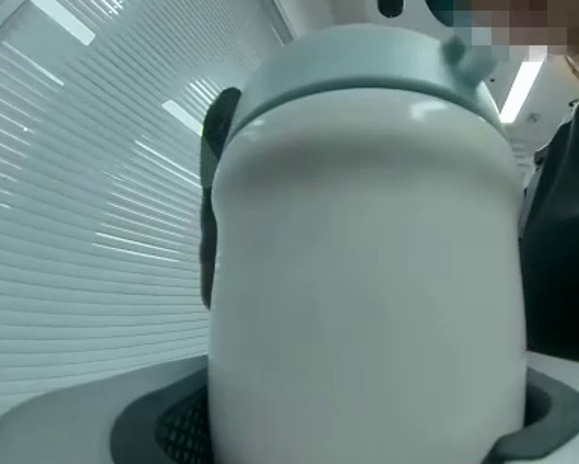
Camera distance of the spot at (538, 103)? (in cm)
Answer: roughly 128.6 cm
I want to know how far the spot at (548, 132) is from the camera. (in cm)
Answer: roughly 150.5 cm
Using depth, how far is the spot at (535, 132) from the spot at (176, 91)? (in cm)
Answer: roughly 401.7 cm
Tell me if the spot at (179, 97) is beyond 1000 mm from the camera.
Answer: yes
